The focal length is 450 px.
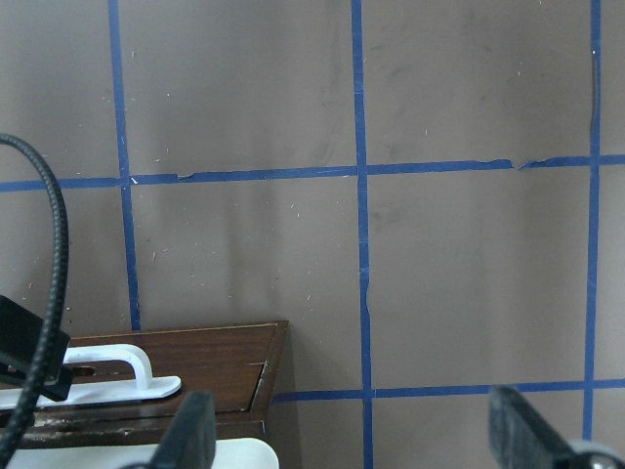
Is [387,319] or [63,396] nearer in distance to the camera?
[63,396]

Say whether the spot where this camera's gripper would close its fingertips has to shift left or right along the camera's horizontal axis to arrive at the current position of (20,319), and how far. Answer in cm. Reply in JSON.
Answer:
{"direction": "left", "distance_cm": 17.2}

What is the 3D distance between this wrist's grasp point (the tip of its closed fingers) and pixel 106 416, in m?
0.207

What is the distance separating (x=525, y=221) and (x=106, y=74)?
451mm

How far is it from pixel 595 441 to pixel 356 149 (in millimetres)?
410

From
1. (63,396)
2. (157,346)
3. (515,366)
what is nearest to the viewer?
(63,396)

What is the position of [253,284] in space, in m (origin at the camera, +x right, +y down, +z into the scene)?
(-0.063, 0.051, 0.476)

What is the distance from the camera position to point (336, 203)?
0.467 meters

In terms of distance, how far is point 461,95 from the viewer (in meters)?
0.455

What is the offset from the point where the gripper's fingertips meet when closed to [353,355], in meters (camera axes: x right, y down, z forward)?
(0.030, 0.069, 0.323)

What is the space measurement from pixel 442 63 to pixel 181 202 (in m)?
0.300

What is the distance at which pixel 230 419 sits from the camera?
0.278m

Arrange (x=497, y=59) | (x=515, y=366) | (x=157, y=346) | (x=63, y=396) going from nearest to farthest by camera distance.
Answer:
(x=63, y=396) < (x=157, y=346) < (x=497, y=59) < (x=515, y=366)

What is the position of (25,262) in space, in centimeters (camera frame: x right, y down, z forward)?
(-30.2, 2.7, 47.4)

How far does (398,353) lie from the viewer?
483mm

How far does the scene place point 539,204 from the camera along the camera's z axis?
46.6cm

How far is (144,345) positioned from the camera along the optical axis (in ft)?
1.403

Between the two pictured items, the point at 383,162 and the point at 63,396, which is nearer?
the point at 63,396

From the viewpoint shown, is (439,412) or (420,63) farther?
(439,412)

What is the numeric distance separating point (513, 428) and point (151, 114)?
0.435m

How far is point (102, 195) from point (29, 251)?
98 millimetres

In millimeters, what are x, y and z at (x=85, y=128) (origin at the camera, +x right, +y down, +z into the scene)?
(-232, -109, 460)

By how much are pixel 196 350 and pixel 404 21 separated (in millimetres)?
372

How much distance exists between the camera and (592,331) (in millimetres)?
479

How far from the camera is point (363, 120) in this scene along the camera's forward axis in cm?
45.8

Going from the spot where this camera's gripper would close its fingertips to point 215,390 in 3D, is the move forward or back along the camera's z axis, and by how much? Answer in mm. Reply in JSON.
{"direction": "forward", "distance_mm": 163}

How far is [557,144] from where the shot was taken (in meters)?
0.459
